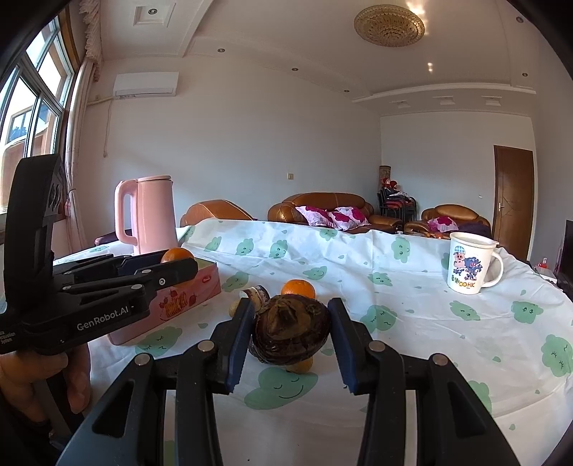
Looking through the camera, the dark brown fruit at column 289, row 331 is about 10 cm away.
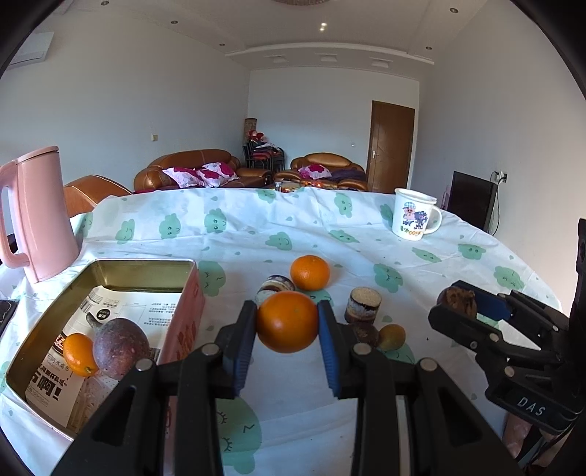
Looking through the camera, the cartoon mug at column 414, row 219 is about 41 cm away.
